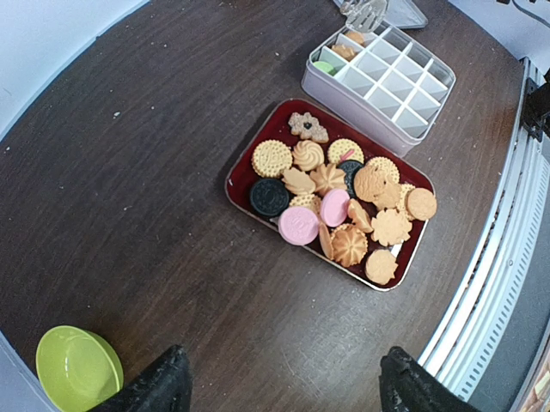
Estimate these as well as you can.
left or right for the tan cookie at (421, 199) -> Right
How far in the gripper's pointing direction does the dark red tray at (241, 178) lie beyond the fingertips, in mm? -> Roughly 262 millimeters
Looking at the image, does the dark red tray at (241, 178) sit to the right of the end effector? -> No
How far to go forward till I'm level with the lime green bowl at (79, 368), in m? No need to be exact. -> Roughly 0.09 meters
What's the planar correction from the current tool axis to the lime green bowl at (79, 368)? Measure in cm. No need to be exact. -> Left 25 centimeters, down 19 centimeters
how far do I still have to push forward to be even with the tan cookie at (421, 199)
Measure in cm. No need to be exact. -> Roughly 26 centimeters
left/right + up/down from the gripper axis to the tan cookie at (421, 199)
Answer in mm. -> Right 173 millimeters, down 35 millimeters
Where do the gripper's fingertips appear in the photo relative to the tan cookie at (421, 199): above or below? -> Below
